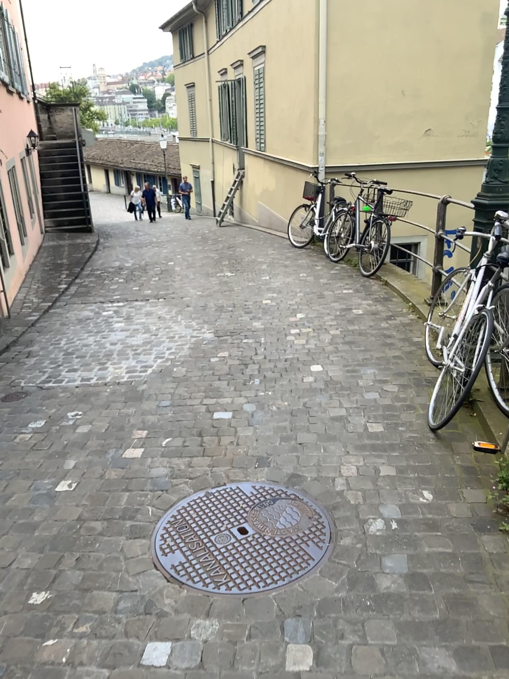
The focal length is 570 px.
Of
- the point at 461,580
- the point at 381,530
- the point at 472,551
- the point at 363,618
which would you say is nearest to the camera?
the point at 363,618

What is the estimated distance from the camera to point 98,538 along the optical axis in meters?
2.23

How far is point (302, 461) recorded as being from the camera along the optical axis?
2.73 meters

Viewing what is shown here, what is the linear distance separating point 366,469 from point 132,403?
62.1 inches

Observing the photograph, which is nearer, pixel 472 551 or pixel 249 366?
pixel 472 551

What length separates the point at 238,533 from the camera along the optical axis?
2229 mm

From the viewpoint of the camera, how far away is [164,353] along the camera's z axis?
14.5ft

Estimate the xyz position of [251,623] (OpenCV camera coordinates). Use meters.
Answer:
(0.00, 0.91, 1.78)

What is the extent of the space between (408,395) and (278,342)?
53.5 inches

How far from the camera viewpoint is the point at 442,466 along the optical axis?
2.59 metres

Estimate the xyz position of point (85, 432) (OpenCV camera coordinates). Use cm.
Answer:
(-94, 56, 316)

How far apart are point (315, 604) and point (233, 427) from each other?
1383 millimetres

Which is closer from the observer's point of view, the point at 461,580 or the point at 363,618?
the point at 363,618

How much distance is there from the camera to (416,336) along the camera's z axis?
4371 mm

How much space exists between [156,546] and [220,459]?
2.27 ft

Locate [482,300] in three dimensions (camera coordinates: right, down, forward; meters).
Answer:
(1.19, -0.17, 2.94)

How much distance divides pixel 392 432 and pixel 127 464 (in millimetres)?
1358

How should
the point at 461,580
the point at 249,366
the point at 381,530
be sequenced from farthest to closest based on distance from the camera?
the point at 249,366 > the point at 381,530 > the point at 461,580

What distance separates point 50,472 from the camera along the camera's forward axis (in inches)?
108

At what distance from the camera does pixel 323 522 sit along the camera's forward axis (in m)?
2.25

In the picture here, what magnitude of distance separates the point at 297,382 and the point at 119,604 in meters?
2.04

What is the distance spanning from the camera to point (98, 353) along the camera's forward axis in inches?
179
